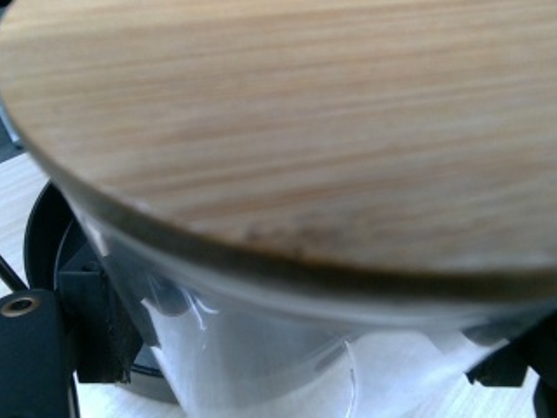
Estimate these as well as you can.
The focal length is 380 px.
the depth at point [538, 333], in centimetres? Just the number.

7.5

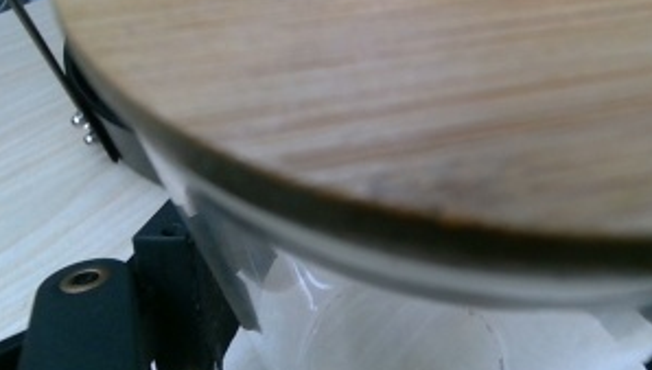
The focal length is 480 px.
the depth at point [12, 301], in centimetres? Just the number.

22.7

